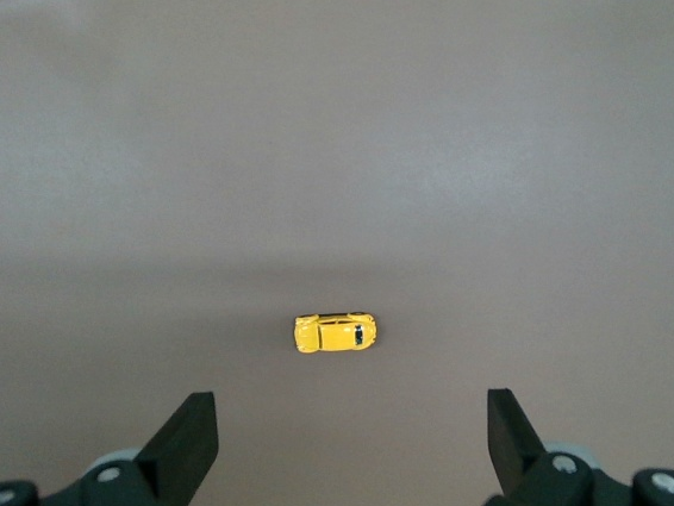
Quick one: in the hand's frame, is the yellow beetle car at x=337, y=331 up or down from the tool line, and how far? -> down by 0.116 m
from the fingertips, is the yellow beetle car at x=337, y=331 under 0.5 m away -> yep
